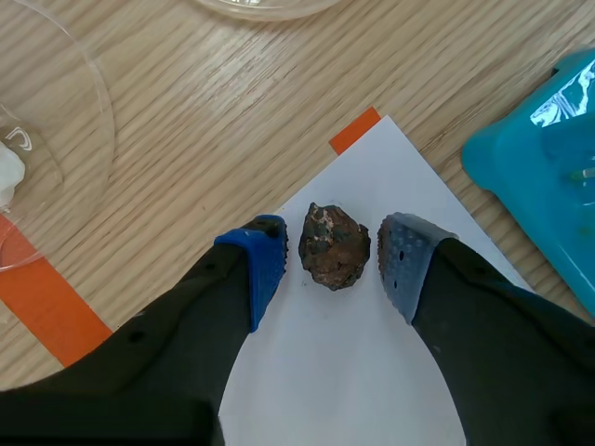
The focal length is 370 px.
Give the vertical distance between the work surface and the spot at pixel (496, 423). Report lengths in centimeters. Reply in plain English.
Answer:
It's 4.2cm up.
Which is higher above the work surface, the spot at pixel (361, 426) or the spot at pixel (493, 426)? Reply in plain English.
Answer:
The spot at pixel (493, 426) is higher.
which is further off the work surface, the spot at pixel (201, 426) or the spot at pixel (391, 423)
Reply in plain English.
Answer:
The spot at pixel (201, 426) is higher.
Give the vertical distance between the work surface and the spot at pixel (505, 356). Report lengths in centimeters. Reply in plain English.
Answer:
Its height is 4.5cm.
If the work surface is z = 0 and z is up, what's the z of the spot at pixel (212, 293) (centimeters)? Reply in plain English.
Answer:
Its height is 3.3cm.
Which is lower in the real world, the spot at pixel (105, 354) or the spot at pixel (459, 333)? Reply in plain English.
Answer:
The spot at pixel (459, 333) is lower.
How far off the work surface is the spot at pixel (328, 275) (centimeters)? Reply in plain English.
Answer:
Its height is 1.9cm.
